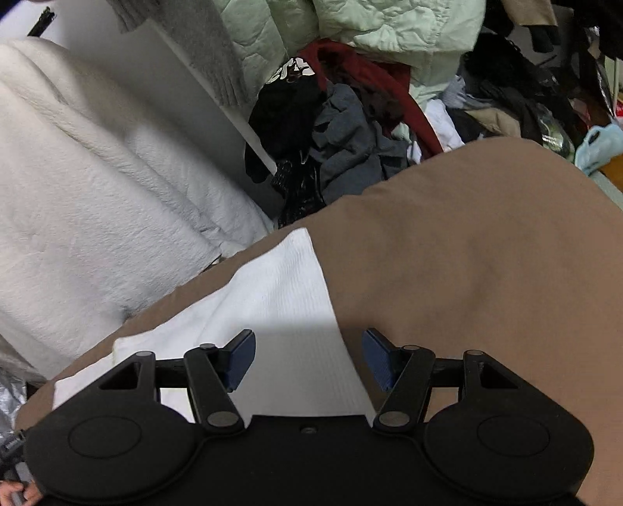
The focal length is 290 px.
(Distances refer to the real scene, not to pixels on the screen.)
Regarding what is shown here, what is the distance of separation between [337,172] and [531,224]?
372 millimetres

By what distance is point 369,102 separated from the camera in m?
0.435

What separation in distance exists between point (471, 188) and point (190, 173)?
47.6 cm

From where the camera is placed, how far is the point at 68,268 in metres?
0.397

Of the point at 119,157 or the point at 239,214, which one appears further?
the point at 239,214

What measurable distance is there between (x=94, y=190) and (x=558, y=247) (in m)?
0.547

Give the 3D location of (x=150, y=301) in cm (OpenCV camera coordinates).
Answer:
(-27.7, 4.6, 45.5)

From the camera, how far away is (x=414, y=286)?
0.170 m

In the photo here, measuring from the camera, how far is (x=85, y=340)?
1.520 feet

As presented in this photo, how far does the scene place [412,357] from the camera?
8.9 cm

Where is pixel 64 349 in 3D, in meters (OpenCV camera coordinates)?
(-0.529, 0.161, 0.449)

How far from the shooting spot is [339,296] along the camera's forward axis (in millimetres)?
191

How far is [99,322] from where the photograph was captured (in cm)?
46.5

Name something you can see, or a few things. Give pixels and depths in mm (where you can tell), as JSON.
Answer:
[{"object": "white garment", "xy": [280, 295]}, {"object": "thick cream blanket", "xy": [78, 195], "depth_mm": 340}]

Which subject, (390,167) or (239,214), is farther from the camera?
(239,214)

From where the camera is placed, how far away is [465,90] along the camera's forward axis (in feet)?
1.822

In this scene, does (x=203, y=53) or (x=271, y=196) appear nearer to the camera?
(x=203, y=53)

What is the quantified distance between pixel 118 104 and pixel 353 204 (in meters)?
0.458
